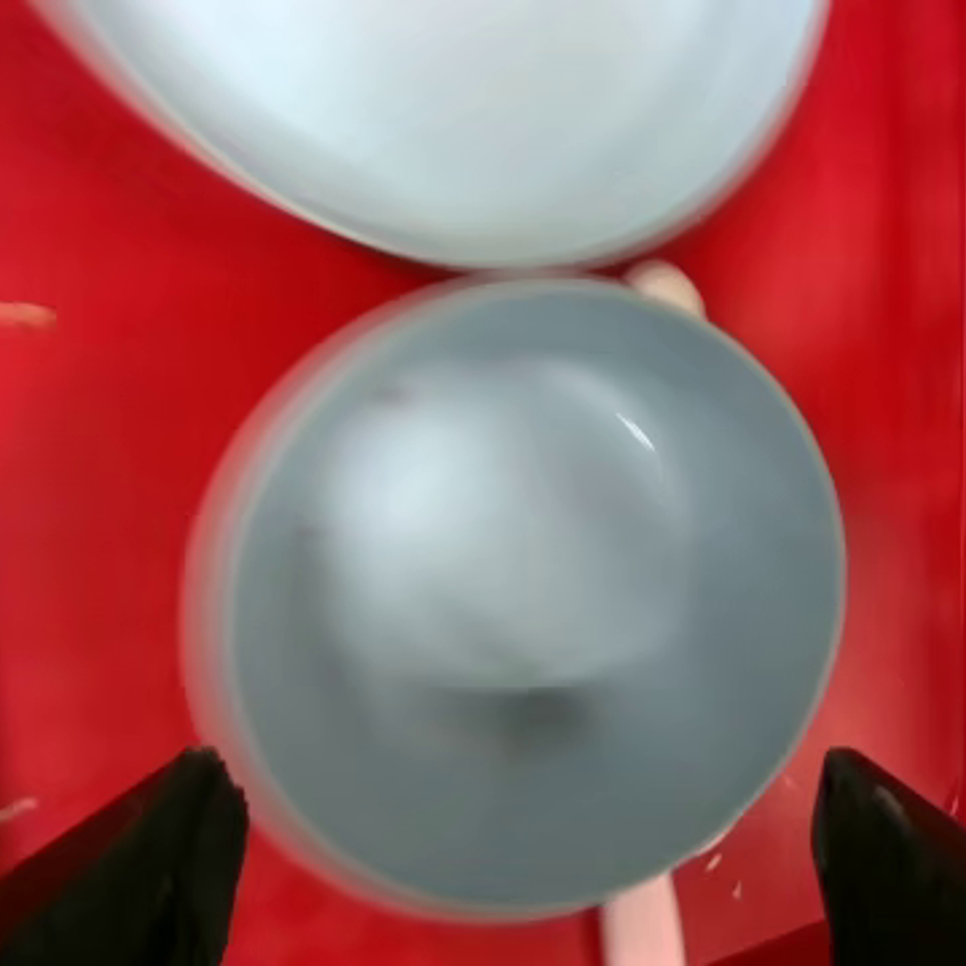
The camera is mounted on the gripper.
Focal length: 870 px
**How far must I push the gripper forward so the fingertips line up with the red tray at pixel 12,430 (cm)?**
roughly 7.9 cm

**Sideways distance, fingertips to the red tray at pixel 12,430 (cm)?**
left 9.6 cm

